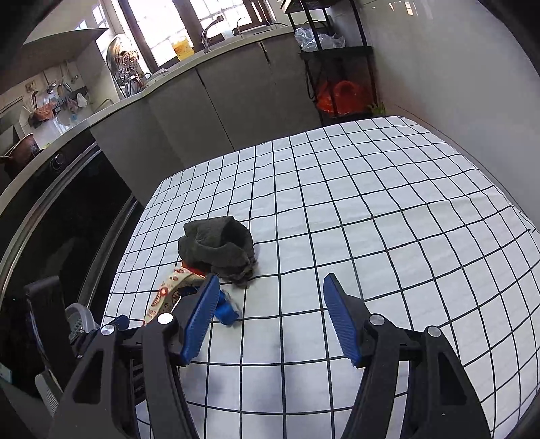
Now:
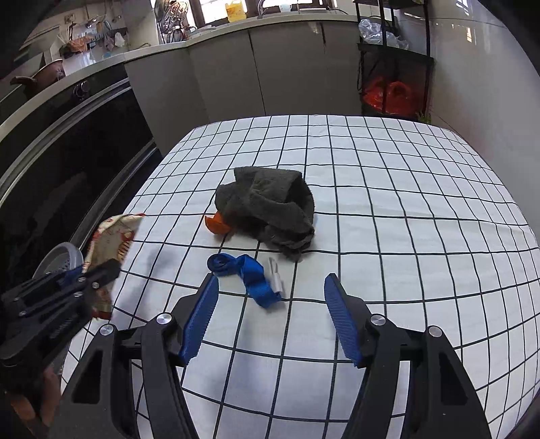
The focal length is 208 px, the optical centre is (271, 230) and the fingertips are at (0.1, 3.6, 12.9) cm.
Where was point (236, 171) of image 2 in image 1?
[185, 226]
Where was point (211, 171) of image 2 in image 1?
[179, 221]
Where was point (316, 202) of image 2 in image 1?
[257, 234]
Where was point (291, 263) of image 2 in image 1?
[242, 290]
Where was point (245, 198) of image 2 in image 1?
[194, 248]
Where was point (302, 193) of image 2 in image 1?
[238, 232]
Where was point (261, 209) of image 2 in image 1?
[204, 255]
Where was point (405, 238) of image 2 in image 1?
[343, 246]
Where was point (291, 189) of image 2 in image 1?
[223, 234]
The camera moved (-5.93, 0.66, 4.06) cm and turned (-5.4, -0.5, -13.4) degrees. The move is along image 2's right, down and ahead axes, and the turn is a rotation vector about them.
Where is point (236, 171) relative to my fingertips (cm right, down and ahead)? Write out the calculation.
Same point in image 1: (185, 226)
Lens distortion: too large to triangulate
Depth by eye ≈ 18.6 cm
Right of the camera ≈ -3.3 cm
Down from the camera ≈ -5.5 cm
From the fingertips = (right, down, depth) - fingertips = (-3.3, -5.5, 18.6) - (0.1, 3.6, 12.9) = (-3.4, -9.1, 5.7) cm
Is that point where the fingertips would close? no
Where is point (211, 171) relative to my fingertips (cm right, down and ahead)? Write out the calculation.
Same point in image 1: (179, 221)
Lens distortion: too large to triangulate
Depth by eye ≈ 31.1 cm
Right of the camera ≈ -9.4 cm
Down from the camera ≈ -9.4 cm
From the fingertips = (right, down, depth) - fingertips = (-9.4, -9.4, 31.1) - (0.1, 3.6, 12.9) = (-9.5, -13.0, 18.2) cm
Is that point where the fingertips would close? no
